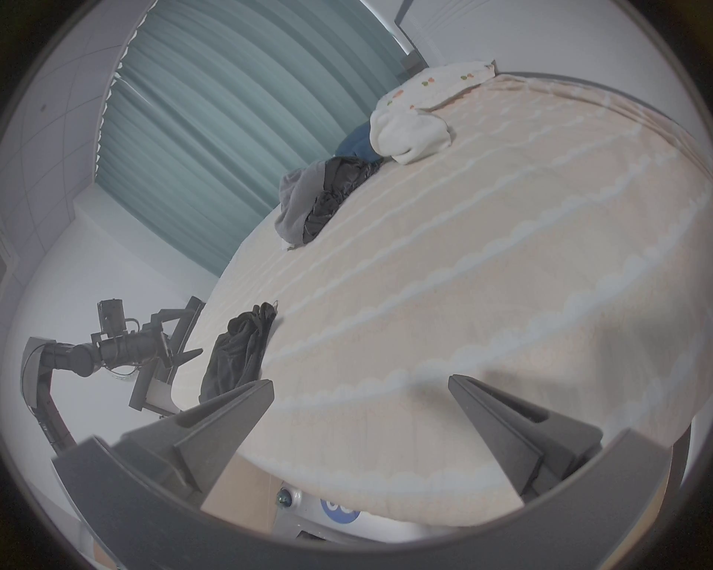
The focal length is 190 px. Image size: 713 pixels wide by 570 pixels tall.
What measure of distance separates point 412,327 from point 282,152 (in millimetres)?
1749

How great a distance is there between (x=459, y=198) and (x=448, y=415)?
224 mm

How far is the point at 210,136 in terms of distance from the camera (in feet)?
3.693

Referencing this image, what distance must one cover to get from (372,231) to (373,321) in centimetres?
15.2

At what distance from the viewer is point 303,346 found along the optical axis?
0.244 metres

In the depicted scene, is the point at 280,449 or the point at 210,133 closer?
the point at 280,449

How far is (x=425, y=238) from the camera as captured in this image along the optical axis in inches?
8.11

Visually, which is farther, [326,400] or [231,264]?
[231,264]

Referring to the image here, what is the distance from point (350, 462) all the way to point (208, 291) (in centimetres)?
306.4

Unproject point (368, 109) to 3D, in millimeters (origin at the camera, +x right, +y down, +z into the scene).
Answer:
(93, -1262, 1080)

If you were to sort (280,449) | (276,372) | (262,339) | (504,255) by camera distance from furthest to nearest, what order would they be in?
(262,339), (276,372), (280,449), (504,255)

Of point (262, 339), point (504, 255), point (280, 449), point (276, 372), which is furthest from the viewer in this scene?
point (262, 339)

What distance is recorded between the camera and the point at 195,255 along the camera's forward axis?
2.179m

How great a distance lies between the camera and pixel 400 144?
30.6 cm

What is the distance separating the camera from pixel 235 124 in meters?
1.100

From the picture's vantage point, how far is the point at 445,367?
0.407 feet

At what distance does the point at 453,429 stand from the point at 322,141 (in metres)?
1.720

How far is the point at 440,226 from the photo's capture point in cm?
20.0

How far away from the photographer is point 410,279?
7.47 inches

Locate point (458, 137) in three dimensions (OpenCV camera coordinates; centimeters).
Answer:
(19.1, -27.7, 27.9)

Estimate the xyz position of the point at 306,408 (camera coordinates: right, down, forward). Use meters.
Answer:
(-0.053, 0.132, 0.183)

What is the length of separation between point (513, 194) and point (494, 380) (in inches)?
7.06

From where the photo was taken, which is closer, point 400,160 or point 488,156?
point 488,156
